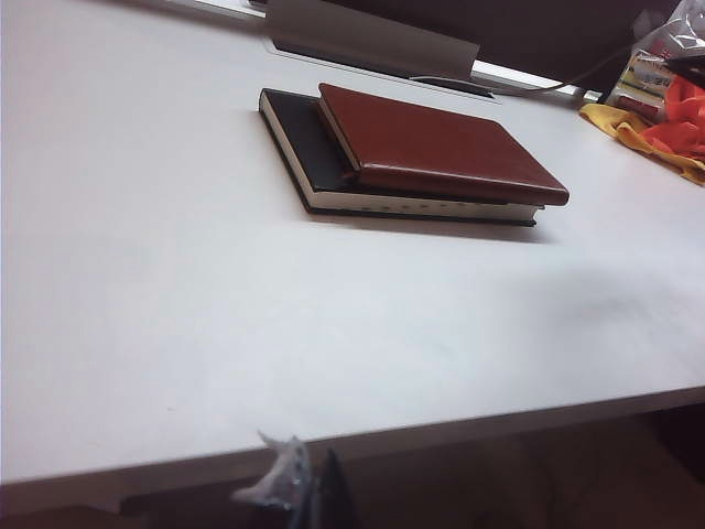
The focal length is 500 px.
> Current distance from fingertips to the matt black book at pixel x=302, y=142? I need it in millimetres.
About 347 mm straight-line.
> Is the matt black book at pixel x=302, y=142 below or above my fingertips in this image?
In the image, the matt black book at pixel x=302, y=142 is above the fingertips.
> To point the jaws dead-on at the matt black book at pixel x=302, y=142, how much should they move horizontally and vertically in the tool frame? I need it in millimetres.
It's 43 mm to the left and 31 mm down.
